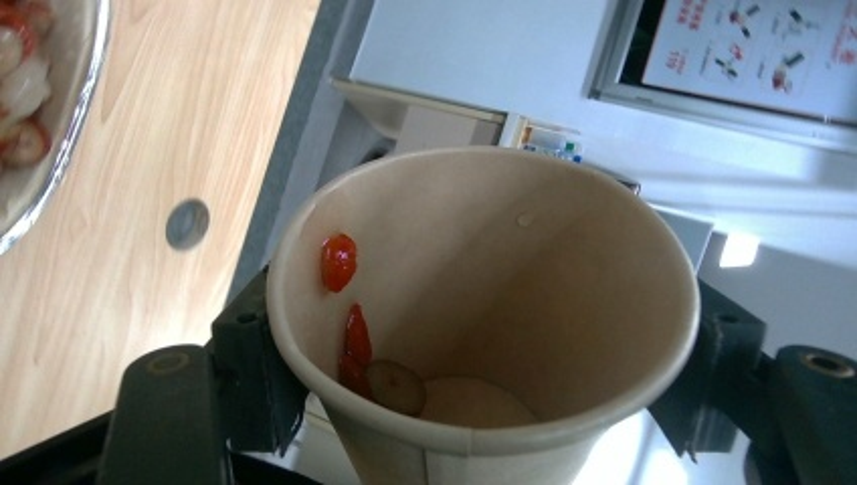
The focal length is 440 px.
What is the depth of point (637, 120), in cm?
132.5
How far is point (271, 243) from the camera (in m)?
1.57
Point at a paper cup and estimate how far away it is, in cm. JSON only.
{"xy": [486, 304], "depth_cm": 14.2}
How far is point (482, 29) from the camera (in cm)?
147.3
